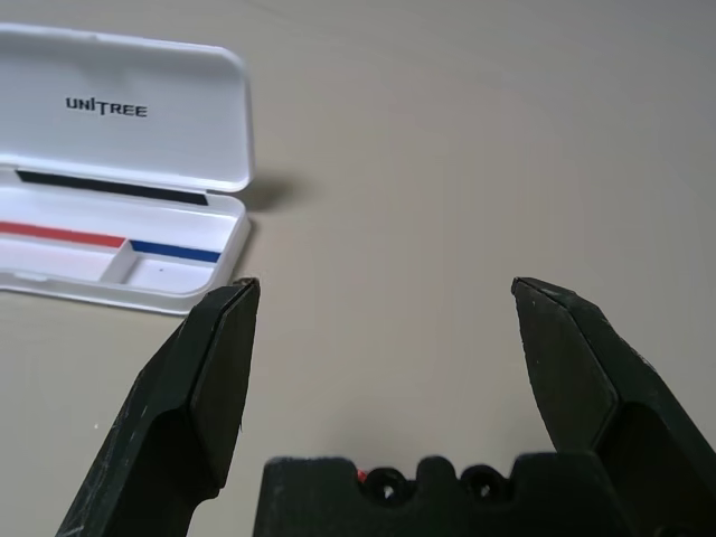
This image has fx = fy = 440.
Compare the depth of pixel 92,324 and pixel 546,414; which is closer to the camera?
Options: pixel 92,324 | pixel 546,414
pixel 546,414
Does pixel 90,344 appear closer to the camera than pixel 708,480 in this picture?
Options: Yes | No
No
I want to know how far pixel 228,160 is from pixel 166,97.
Options: 26 cm | 15 cm | 8 cm | 5 cm
5 cm
i need the depth for pixel 166,97
Options: 14 cm | 25 cm
25 cm
Estimate, in the real 3D scene, the distance from pixel 546,414 to pixel 561,313. Round it.
2 cm
